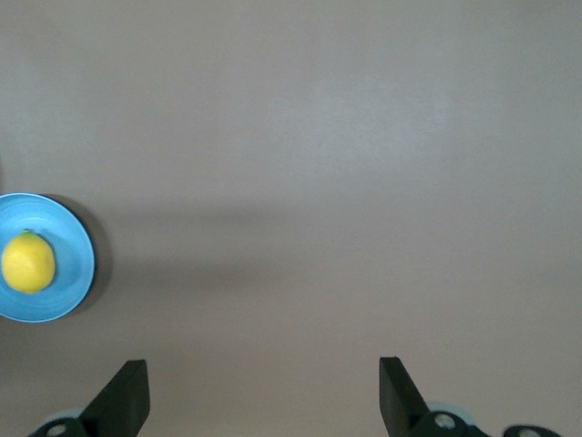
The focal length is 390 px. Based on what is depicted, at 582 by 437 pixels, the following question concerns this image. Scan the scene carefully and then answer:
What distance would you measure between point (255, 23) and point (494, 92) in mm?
358

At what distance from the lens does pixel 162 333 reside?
0.618m

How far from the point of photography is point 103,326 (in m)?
0.618

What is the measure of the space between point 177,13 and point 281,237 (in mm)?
354

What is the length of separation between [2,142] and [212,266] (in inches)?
14.30

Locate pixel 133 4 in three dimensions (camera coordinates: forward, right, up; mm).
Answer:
(555, -224, 304)

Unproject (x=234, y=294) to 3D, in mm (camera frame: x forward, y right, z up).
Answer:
(609, -88, -117)

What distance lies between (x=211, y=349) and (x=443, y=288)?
1.228ft

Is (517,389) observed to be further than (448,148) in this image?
Yes

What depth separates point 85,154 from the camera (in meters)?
0.583

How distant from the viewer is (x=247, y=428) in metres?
0.637

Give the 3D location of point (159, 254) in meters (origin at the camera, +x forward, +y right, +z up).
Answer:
(0.602, -0.201, -0.055)

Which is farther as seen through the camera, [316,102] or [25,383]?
[25,383]

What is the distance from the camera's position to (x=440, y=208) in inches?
23.17

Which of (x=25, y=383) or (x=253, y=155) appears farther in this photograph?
(x=25, y=383)

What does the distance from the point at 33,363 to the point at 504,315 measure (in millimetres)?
754

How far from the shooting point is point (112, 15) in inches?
21.94

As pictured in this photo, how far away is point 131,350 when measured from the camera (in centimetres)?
62.2

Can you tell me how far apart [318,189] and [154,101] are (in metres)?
0.272

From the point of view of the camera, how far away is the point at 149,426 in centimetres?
63.9

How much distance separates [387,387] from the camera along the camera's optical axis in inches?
5.35
